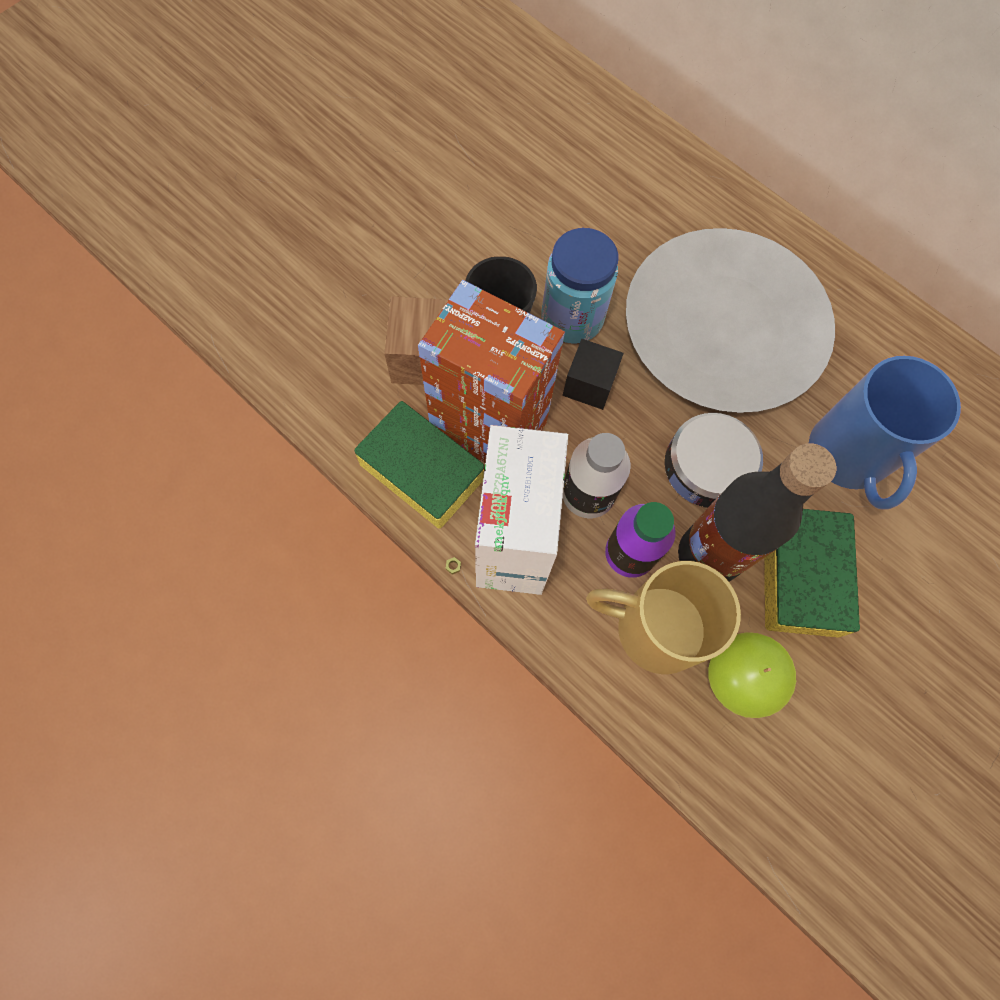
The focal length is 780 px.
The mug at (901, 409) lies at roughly 28.1 inches from the camera.
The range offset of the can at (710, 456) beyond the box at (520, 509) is 5.5 inches.
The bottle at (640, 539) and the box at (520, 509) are 4.6 inches apart.
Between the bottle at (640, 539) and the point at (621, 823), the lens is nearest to the bottle at (640, 539).
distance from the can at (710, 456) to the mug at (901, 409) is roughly 7.2 inches
